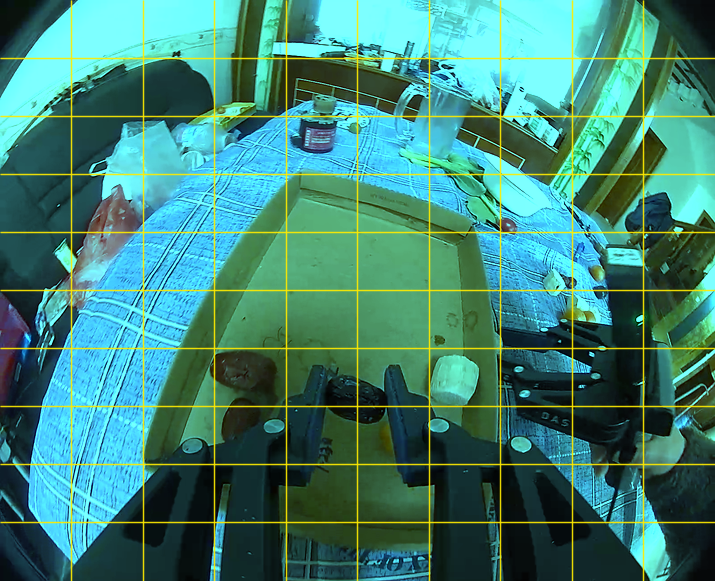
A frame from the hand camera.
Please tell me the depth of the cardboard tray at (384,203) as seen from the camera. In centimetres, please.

28.6

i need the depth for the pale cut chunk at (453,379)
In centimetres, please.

17.5

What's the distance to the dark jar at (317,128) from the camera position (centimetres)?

34.3

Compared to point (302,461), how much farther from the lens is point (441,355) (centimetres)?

15.0

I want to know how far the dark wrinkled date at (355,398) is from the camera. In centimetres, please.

10.8

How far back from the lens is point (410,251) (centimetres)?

28.2

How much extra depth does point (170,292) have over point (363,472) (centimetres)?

3.9

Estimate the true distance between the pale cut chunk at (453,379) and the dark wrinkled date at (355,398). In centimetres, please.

9.5

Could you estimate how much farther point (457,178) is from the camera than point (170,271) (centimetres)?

20.9

